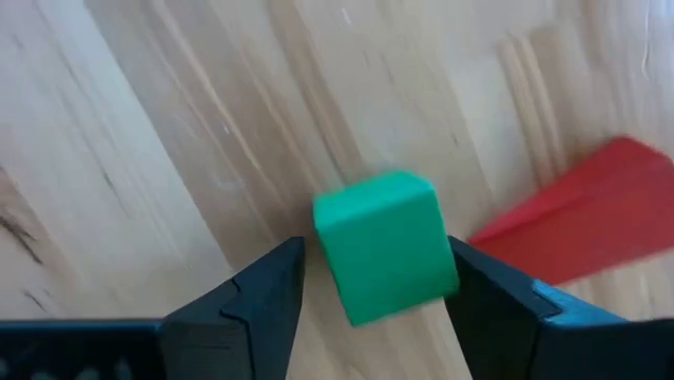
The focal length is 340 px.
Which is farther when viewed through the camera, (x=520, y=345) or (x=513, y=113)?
(x=513, y=113)

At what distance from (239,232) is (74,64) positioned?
69 mm

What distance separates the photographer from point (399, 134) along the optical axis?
0.112 meters

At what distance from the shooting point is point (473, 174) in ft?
0.383

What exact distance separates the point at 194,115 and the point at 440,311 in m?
0.108

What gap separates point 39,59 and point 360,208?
0.102 meters

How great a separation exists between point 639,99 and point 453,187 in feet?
0.239

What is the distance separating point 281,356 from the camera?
79mm

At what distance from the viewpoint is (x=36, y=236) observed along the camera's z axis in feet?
0.355

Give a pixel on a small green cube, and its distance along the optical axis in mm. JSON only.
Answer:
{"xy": [384, 245], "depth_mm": 85}

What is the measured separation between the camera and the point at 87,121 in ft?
0.341

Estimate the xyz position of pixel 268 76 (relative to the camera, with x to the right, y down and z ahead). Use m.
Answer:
(-0.021, -0.035, 0.106)

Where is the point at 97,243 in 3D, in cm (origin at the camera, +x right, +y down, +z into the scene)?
(-7.7, 1.7, 11.0)

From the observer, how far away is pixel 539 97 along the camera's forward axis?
11.4cm

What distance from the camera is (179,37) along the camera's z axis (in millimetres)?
102

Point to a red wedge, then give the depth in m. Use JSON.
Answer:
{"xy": [578, 222], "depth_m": 0.106}

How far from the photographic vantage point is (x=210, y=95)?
106 mm

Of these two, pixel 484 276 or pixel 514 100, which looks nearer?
pixel 484 276
